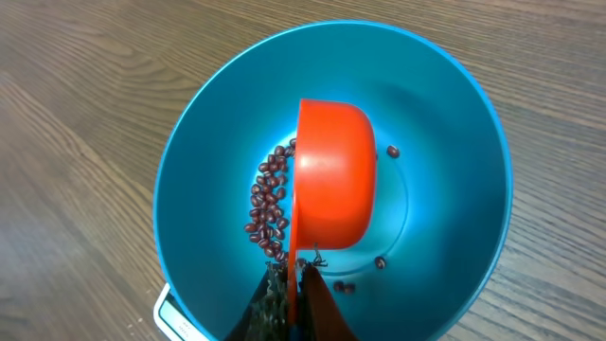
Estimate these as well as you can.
What's the camera's distance to the surface at 118,226? -> 29.7 cm
Which one is more in the foreground, the surface at 385,220 or the surface at 471,216? -> the surface at 471,216
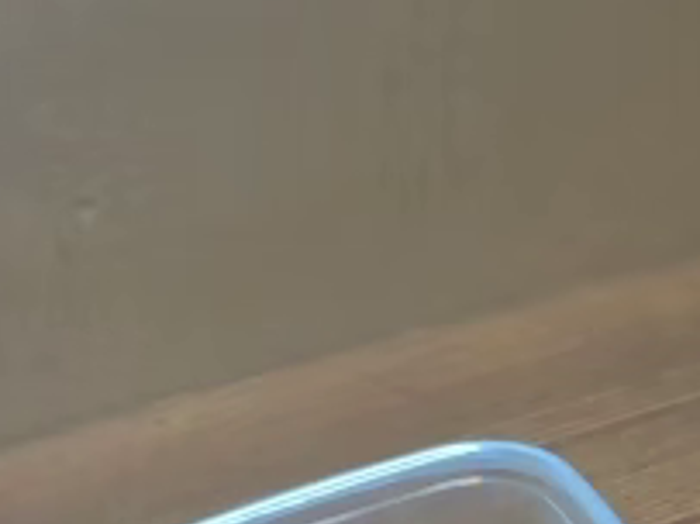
What's the camera's distance to the surface at 674,470? -> 44.2 cm
